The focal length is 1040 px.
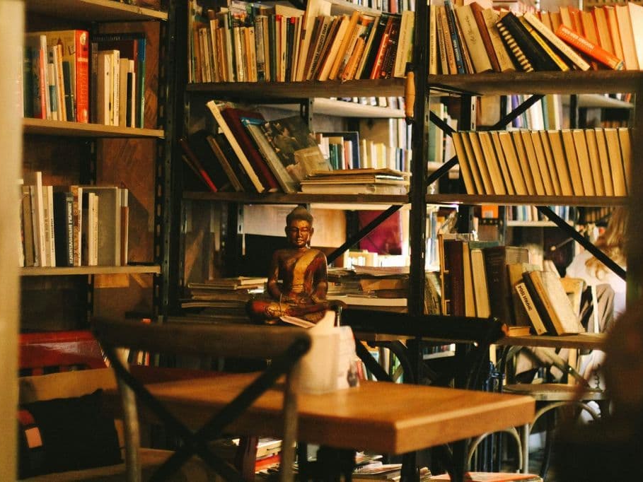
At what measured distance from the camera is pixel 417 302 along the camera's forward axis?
10.7 feet

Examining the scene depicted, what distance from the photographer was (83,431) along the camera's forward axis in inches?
114

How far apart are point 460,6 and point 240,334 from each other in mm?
1860

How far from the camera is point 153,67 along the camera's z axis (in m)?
3.64

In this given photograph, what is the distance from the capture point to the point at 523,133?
3.22 meters

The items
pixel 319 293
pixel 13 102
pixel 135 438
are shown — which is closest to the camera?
pixel 13 102

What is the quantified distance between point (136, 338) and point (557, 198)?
1.71 m

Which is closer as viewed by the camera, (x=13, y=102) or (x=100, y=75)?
(x=13, y=102)

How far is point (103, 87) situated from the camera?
3.34m

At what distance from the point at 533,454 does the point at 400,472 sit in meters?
3.00

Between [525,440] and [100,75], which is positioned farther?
[525,440]

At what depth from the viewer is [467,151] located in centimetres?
328

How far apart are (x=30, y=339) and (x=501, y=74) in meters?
1.63

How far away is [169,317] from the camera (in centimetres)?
352

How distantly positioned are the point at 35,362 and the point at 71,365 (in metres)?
0.14

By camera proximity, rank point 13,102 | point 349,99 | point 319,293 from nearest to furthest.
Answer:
point 13,102 < point 319,293 < point 349,99

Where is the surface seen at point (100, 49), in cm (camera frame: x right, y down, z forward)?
(-74, -64, 349)

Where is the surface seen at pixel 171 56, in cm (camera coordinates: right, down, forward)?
(-52, -64, 363)

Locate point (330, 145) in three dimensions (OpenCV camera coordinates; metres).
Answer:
(0.04, -0.39, 4.25)

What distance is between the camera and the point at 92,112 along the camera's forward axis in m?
3.36

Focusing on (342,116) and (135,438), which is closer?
(135,438)

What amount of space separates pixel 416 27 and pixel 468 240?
0.70m

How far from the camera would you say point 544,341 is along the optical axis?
3151 millimetres
